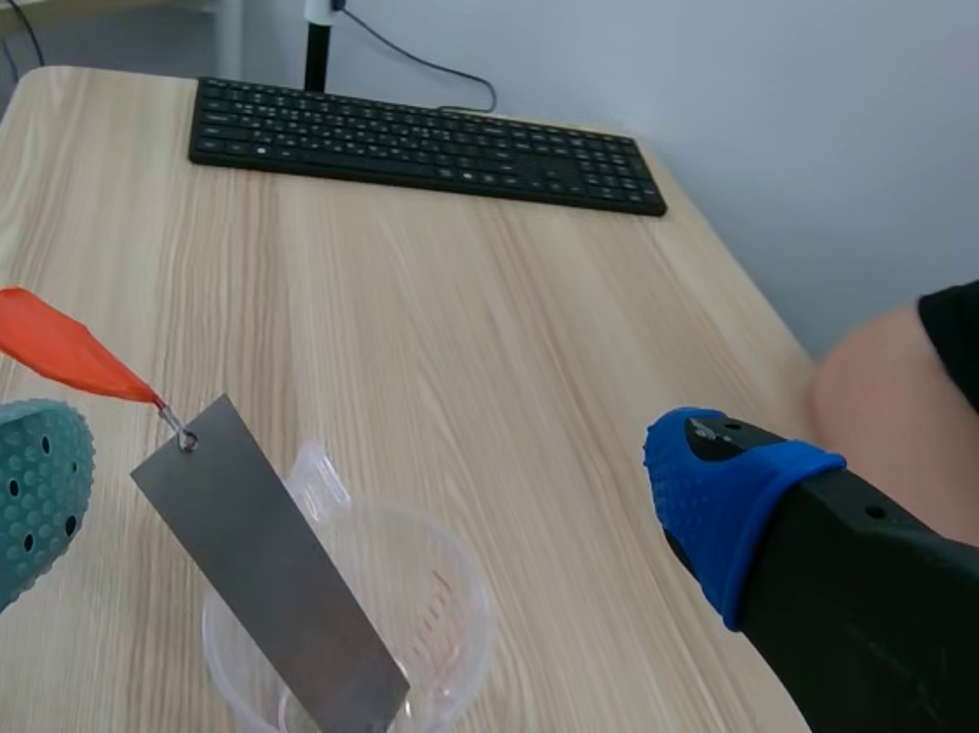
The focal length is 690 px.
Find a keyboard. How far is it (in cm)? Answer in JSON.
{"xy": [249, 126], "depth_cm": 55.1}
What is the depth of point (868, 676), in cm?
7.1
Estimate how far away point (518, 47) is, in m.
0.741
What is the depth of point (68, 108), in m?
0.538
